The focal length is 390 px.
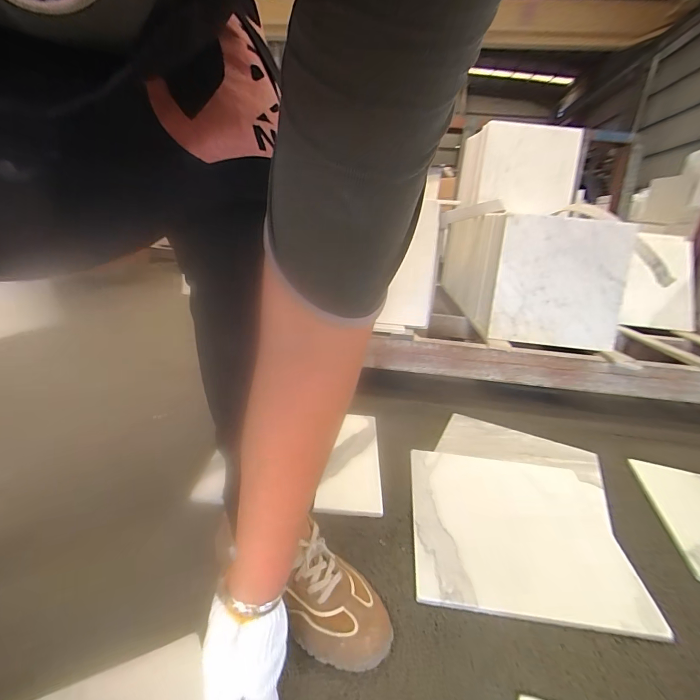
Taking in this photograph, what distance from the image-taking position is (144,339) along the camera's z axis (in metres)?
0.731

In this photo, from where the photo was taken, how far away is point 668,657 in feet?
1.464

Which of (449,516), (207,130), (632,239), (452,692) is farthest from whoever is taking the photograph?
(632,239)

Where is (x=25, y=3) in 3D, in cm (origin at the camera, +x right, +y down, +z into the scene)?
(-12.9, -13.8, 15.5)

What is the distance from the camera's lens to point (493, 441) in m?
0.822

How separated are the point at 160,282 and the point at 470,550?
72.1 cm

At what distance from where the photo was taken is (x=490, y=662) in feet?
1.391

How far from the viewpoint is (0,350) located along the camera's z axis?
62.0 centimetres

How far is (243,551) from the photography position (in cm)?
29.7

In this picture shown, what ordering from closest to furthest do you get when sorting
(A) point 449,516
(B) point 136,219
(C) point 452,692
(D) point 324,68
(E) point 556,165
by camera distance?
(D) point 324,68
(B) point 136,219
(C) point 452,692
(A) point 449,516
(E) point 556,165

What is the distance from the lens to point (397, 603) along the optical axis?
47.5 centimetres

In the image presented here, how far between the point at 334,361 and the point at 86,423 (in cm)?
58.9

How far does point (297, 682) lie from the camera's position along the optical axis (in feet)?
1.282

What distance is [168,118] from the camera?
292 millimetres

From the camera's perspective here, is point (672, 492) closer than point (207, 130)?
No

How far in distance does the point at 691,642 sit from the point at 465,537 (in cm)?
27.5

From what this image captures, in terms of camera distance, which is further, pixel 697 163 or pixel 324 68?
pixel 697 163

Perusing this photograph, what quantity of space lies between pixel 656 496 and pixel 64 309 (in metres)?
1.098

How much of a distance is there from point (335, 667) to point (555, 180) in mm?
1277

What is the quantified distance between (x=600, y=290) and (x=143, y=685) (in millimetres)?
975

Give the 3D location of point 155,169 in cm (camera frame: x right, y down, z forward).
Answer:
(-16.3, -15.1, 32.6)

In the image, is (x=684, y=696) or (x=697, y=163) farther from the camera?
(x=697, y=163)

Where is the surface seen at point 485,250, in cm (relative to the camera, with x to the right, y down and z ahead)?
(37.7, -27.8, 108.6)
